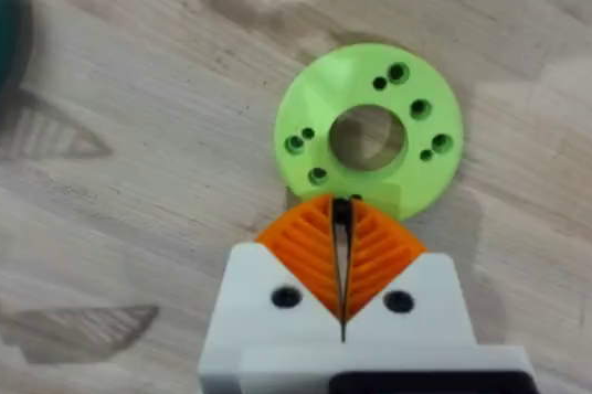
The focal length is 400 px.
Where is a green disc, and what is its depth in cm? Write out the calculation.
Position in the image: (367, 73)
Edges: (280, 109), (461, 146)
Apparent size = √((461 - 280)² + (146 - 109)²) = 185 px
Physical size ≈ 8.9 cm
Depth = focal length × physical size / apparent size = 400 × 8.9 / 185 = 19.2 cm
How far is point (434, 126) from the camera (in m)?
0.19
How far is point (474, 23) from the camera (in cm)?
19.1
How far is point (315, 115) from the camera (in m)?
0.19
